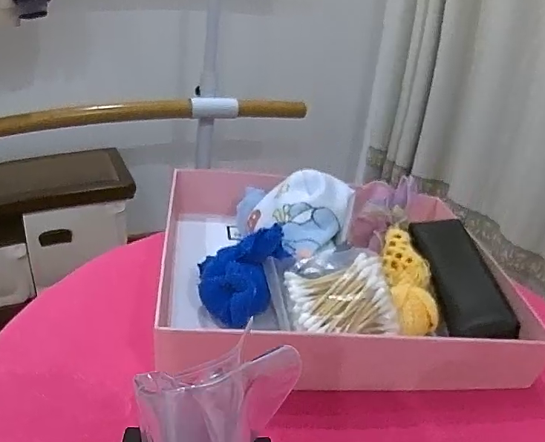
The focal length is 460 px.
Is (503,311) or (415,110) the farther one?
(415,110)

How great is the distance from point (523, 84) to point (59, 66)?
1396 millimetres

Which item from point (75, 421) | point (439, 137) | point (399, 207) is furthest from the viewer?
point (439, 137)

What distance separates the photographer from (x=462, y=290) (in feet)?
1.132

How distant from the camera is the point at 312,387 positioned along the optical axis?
282mm

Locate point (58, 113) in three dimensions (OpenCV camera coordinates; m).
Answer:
(-0.517, -0.295, 1.077)

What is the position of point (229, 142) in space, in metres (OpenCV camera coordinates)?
(-0.150, -0.294, 1.735)

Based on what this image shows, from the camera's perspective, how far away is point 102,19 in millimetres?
1321

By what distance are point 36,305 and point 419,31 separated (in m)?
1.540

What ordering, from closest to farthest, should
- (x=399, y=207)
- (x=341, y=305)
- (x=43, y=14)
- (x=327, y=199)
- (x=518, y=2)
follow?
(x=341, y=305)
(x=327, y=199)
(x=399, y=207)
(x=43, y=14)
(x=518, y=2)

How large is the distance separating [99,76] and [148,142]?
11.55 inches

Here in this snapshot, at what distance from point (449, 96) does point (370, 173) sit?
554 mm

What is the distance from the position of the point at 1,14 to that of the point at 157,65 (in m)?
0.616

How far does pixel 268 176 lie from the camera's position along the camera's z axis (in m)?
0.481

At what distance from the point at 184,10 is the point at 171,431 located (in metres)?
1.551

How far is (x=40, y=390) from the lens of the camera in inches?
9.44

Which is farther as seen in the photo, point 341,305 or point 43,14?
point 43,14

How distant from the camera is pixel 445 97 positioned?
1432mm

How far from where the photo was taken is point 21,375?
0.808 feet

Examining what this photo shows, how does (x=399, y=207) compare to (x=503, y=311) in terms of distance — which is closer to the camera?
(x=503, y=311)

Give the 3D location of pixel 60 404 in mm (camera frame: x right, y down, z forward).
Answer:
(-121, 103, 234)

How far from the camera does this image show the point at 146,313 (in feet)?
1.050

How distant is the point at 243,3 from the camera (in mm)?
1489
